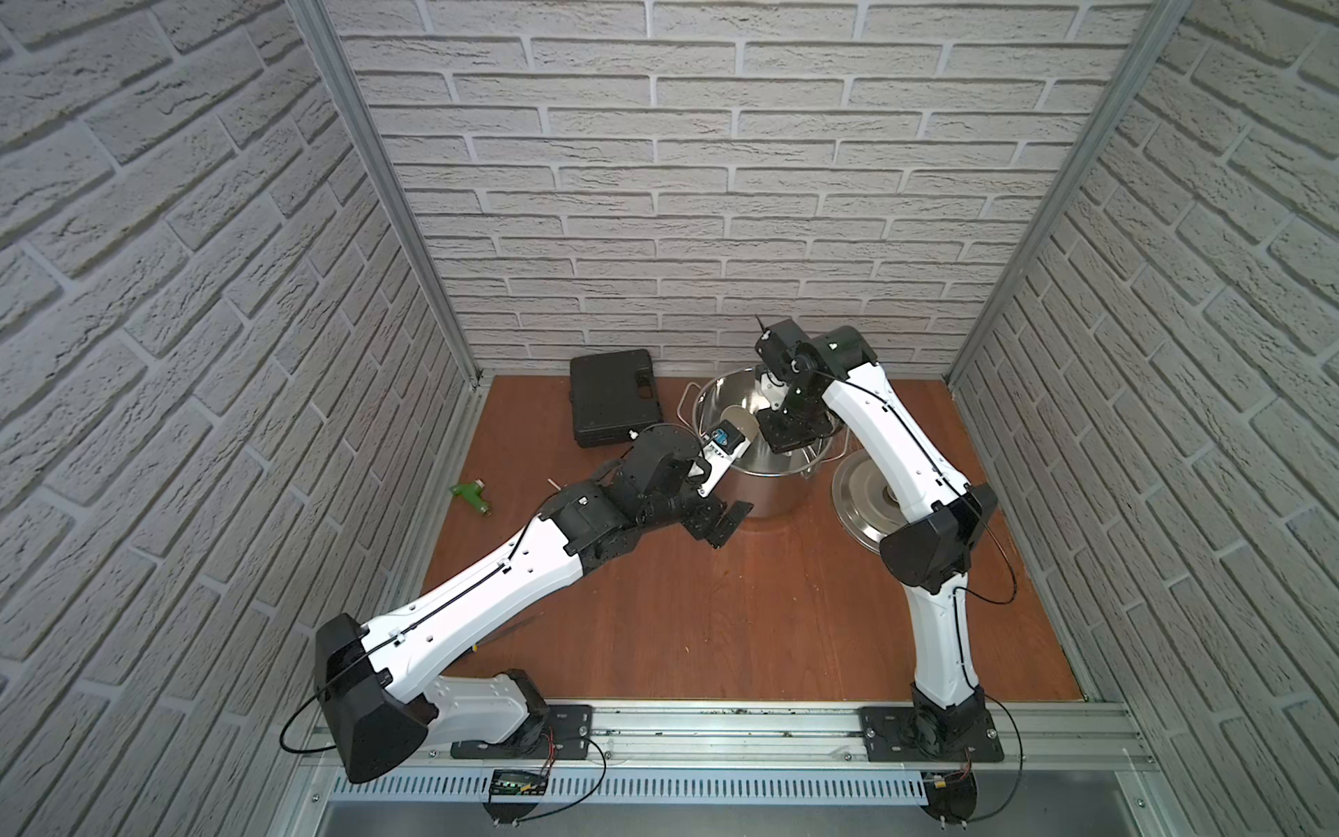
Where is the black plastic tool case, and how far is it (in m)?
(603, 386), 1.149 m
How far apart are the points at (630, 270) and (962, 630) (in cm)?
84.9
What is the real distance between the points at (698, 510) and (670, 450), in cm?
13.4
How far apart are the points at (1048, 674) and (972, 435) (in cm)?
53.6
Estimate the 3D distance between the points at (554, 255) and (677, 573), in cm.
67.2
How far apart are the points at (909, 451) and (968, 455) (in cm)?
66.1
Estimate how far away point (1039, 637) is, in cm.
85.5
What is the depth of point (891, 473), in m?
0.567
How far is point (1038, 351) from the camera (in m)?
0.980
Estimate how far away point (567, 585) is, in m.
0.494
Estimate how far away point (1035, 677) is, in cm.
81.5
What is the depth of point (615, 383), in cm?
115.8
